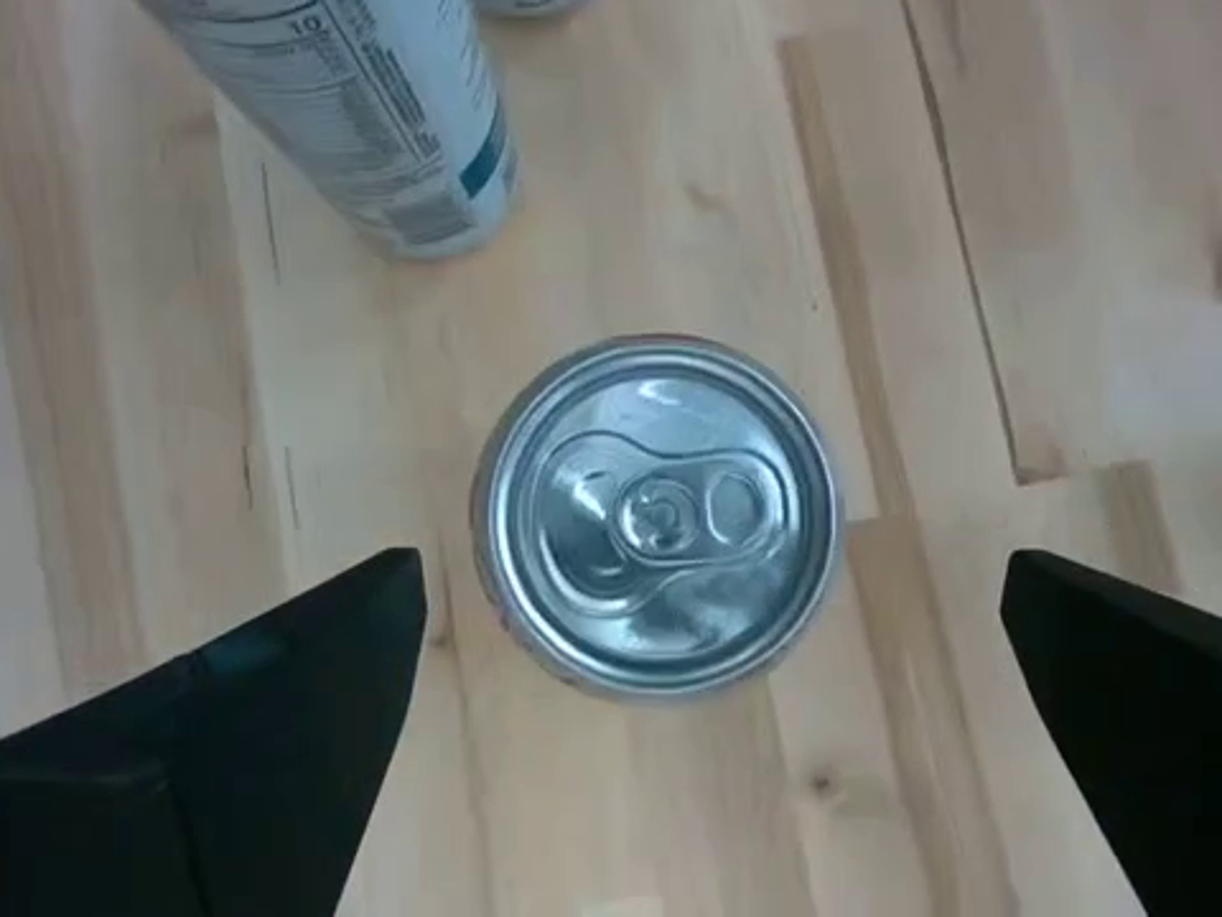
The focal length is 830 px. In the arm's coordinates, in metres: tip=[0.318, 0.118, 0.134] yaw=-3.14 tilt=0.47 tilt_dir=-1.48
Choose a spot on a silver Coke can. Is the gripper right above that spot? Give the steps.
Silver Coke can: pixel (658, 518)
Where the gripper would land: (730, 582)
Offset right in the image ≈ -0.011 m
Offset up in the image ≈ 0.010 m
Image right, in the arm's axes = (cos(yaw), sin(yaw)) = (cos(-3.14), sin(-3.14)) = (-1.000, -0.002)
Image up, in the arm's axes = (-sin(yaw), cos(yaw)) = (0.002, -1.000)
Move = offset right × image right + offset up × image up = -0.011 × (-1.000, -0.002) + 0.010 × (0.002, -1.000) = (0.011, -0.010) m
Target = tip + move = (0.318, 0.118) + (0.011, -0.010) = (0.329, 0.108) m
Distance to move = √(0.011² + (-0.010)²) = 0.015 m
Lined up (within 0.02 m)? 0.015 < 0.02, so yes
